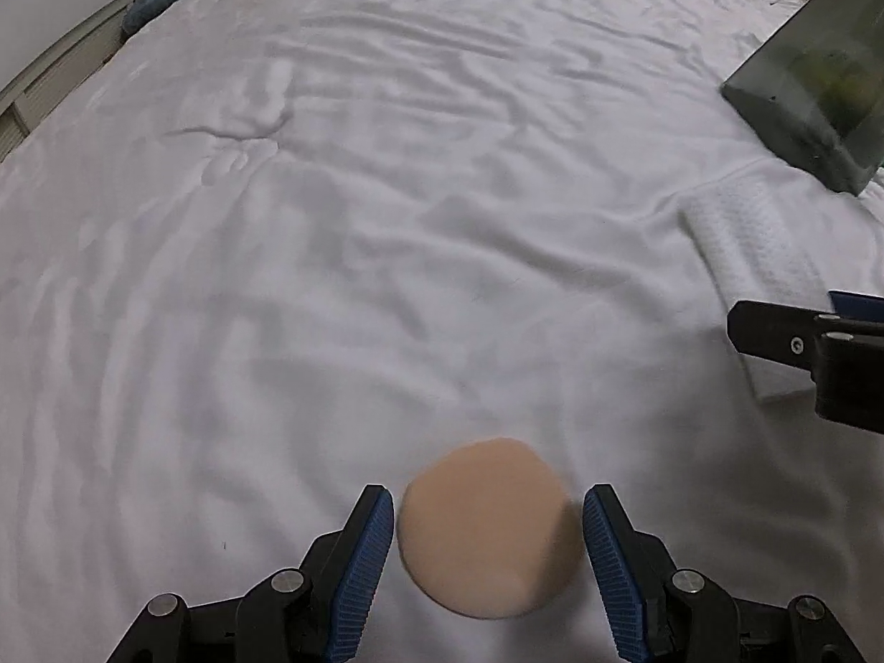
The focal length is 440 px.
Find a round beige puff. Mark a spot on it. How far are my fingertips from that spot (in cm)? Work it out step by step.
Where the fingertips would meet: at (482, 502), depth: about 13.1 cm
Round beige puff: at (489, 528), depth: about 12.1 cm
Forward = object depth - fingertip depth = 12.1 - 13.1 = -1.0 cm
Right of the fingertips: about 0.2 cm
Down from the fingertips: about 0.5 cm
Distance = sqrt(forward^2 + right^2 + down^2) = sqrt((-1.0)^2 + 0.2^2 + 0.5^2) = 1.1 cm
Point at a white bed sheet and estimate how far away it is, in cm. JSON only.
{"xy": [339, 202], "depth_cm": 16.8}
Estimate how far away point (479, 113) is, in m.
0.200
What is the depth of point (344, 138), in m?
0.188
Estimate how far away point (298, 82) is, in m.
0.217
